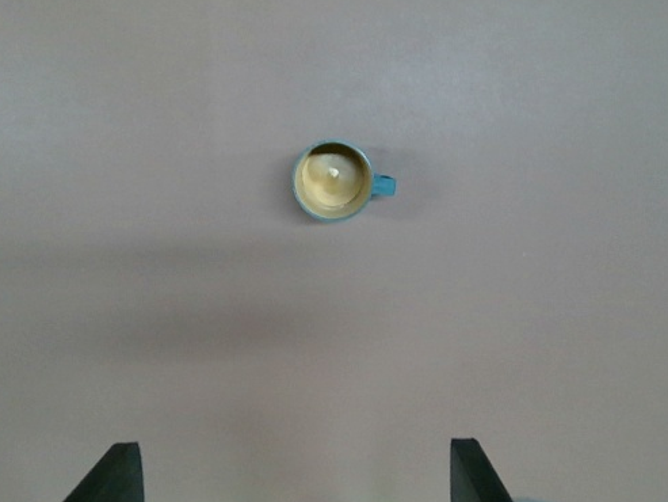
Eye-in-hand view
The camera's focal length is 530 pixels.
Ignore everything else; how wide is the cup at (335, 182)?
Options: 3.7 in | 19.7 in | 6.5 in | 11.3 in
3.7 in
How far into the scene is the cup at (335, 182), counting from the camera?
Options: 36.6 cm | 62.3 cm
62.3 cm
